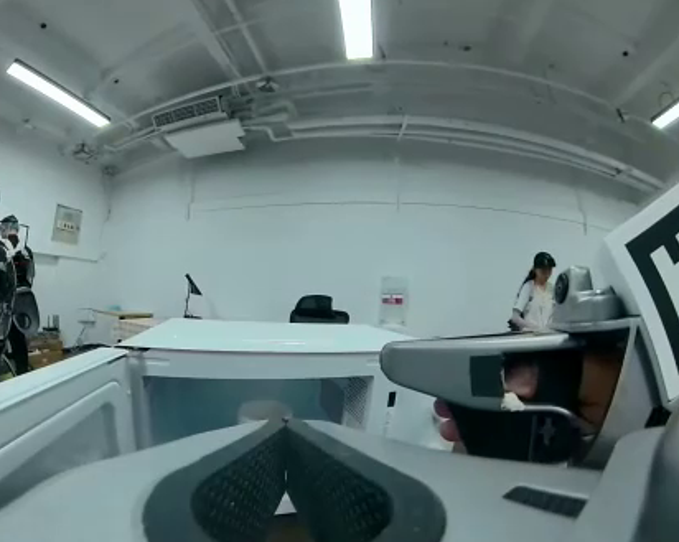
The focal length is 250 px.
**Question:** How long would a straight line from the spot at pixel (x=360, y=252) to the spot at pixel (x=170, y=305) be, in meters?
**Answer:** approximately 2.451 m

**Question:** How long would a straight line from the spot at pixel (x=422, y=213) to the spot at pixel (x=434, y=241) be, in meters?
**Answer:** approximately 0.325 m

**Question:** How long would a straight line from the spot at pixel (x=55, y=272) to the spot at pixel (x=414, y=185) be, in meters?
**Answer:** approximately 4.735 m

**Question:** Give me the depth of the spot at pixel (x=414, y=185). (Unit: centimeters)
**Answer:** approximately 277.1 cm

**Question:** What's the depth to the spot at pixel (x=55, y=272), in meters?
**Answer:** approximately 2.013 m

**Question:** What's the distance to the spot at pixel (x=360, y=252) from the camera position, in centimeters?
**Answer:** approximately 270.4 cm

